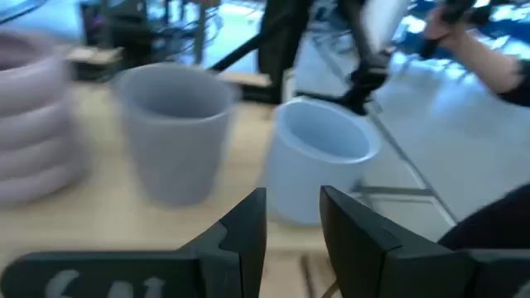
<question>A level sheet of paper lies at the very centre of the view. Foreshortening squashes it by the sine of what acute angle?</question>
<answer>38 degrees</answer>
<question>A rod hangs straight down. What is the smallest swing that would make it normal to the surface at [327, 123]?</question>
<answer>73 degrees</answer>
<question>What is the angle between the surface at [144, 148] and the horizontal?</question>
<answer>87 degrees</answer>
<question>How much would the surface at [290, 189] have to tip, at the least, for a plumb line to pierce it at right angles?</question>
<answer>86 degrees</answer>
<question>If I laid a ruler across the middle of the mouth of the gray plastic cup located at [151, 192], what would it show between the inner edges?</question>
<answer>3 inches</answer>
